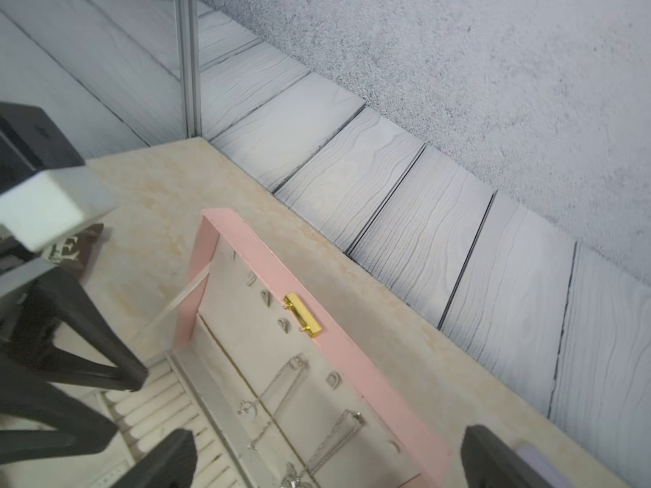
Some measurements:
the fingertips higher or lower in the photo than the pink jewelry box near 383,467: Higher.
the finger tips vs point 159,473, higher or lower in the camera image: Higher.
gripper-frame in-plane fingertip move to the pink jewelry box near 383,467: Right by 35 mm; down by 98 mm.
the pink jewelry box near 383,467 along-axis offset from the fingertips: 47 mm.
